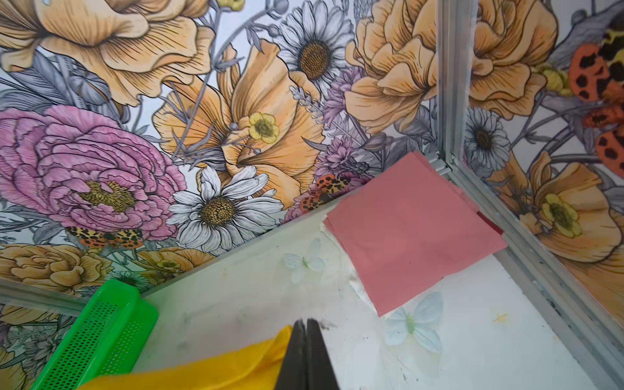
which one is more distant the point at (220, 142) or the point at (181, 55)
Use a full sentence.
Given the point at (220, 142) and the point at (181, 55), the farther one from the lens is the point at (220, 142).
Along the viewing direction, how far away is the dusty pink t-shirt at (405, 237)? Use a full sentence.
The camera is separated from the dusty pink t-shirt at (405, 237) by 397 mm.
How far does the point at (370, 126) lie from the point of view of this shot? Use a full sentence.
Along the camera's viewing axis, the point at (370, 126) is 477 mm out.
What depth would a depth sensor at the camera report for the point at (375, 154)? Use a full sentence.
Seen from the camera, the point at (375, 154) lies at a depth of 533 mm.
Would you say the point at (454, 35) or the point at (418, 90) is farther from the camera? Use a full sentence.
In this photo, of the point at (454, 35) and the point at (418, 90), the more distant one is the point at (418, 90).
